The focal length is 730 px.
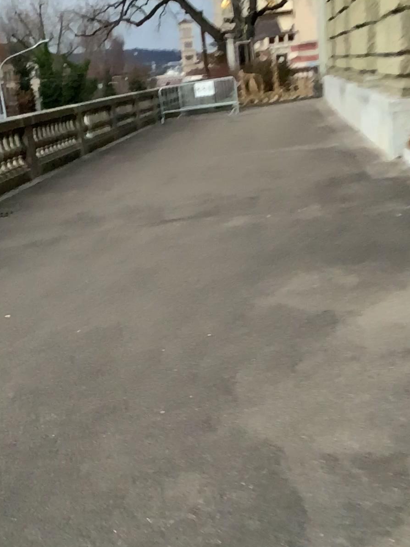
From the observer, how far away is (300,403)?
122 inches

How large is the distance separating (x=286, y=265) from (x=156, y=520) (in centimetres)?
272

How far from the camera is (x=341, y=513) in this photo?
7.70ft

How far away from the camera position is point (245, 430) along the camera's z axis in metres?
2.92

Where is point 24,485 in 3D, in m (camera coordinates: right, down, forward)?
(-0.66, 0.78, 2.70)

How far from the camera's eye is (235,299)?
14.5 feet

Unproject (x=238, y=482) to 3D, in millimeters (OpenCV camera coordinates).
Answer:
(116, 728, 2581)

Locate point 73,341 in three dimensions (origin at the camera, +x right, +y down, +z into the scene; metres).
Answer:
(-0.74, 0.38, 4.10)

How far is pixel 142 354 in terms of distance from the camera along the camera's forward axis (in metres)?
3.79

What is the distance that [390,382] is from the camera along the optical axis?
10.4 feet

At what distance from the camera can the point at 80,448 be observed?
293cm

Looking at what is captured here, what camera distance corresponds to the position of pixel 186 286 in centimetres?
480

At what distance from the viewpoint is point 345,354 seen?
137 inches
